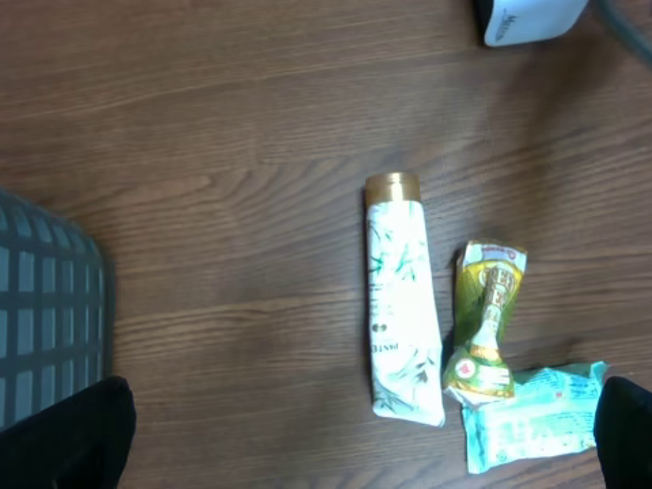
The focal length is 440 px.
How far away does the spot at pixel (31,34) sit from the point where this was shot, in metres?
0.456

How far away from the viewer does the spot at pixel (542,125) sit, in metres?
0.417

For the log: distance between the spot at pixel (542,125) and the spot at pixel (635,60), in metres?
0.121

